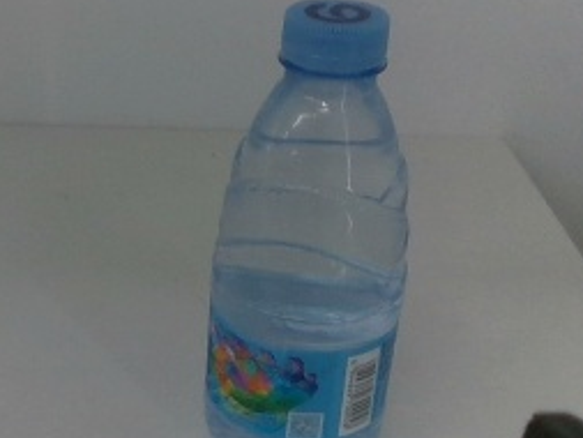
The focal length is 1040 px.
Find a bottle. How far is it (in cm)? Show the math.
Pixel: (314, 227)
Opposite edges: (219, 235), (405, 247)
Span in pixels = √((405 − 219)² + (247 − 235)²) = 186 px
True span ≈ 6.1 cm
Distance = focal length × true span / span in pixels = 1040 × 6.1 / 186 = 34.1 cm
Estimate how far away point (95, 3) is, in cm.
61.5
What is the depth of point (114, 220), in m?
0.551
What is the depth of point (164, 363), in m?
0.442
